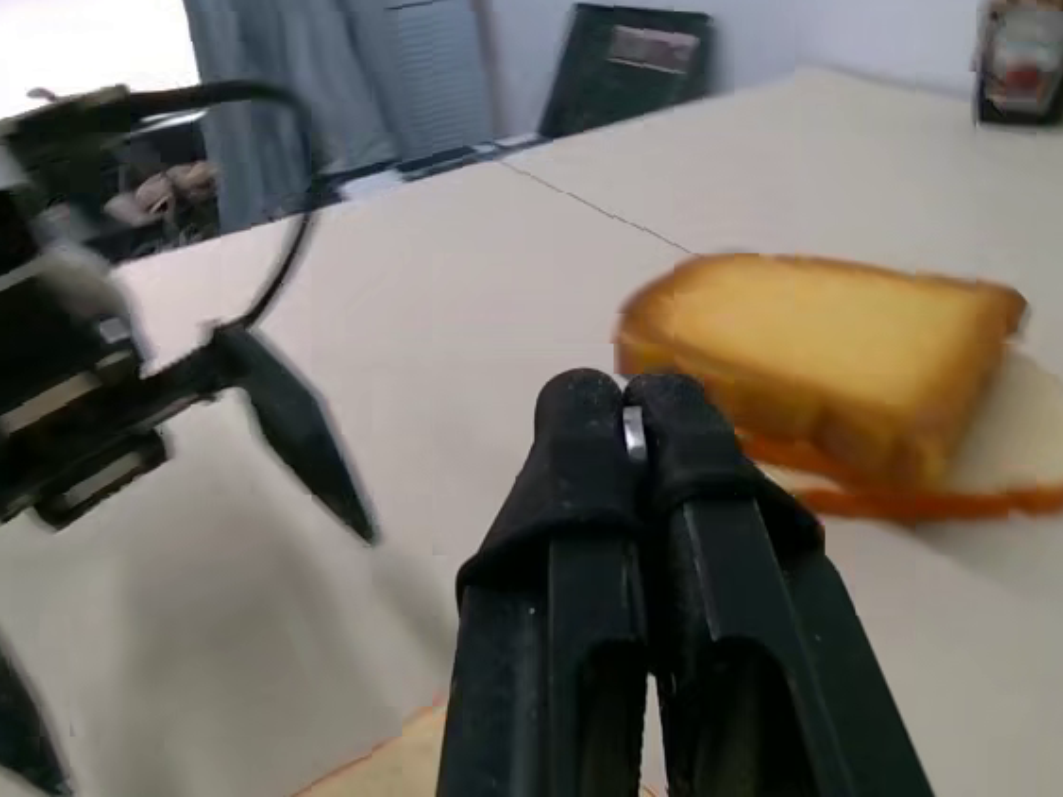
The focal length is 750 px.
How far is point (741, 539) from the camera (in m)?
0.06
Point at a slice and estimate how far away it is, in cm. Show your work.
Position in the image: (865, 363)
Opposite edges: (618, 335), (982, 389)
Size in pixels = √((982 - 618)² + (389 - 335)²) = 368 px
Real size ≈ 12.7 cm
Distance from the camera = focal length × real size / size in pixels = 750 × 12.7 / 368 = 25.9 cm
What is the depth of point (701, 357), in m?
0.27
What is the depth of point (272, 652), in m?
0.23
